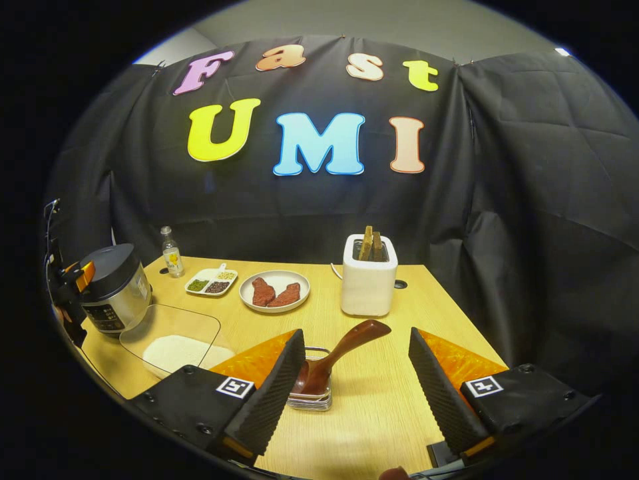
### Between the white holder at column 367, row 285 and the plate at column 275, row 291, how much farther out is the latter (mm)? A rough figure will do.
approximately 146 millimeters

### Distance of the point at column 444, row 305 from camera < 700 millimeters? Return a boolean.
true

### the depth at the wooden table at column 393, row 318 (mm)? A rough figure will do.
approximately 453 millimeters

### Say the depth of the point at column 442, row 213. Report lengths in mm. A rough figure will do.
approximately 852 millimeters

### What's the depth of the point at column 225, row 133 in this frame (mm)? A rough figure will do.
approximately 728 millimeters

### Report the depth value at the point at column 287, row 251. Report lengths in mm. A rough figure will do.
approximately 913 millimeters

### Is the point at column 219, row 279 set back farther from the camera than the point at column 246, row 234? Return a boolean.
false

### What's the z-distance of the point at column 448, row 258 from the camera (mm)? A rough figure will do.
approximately 858 millimeters

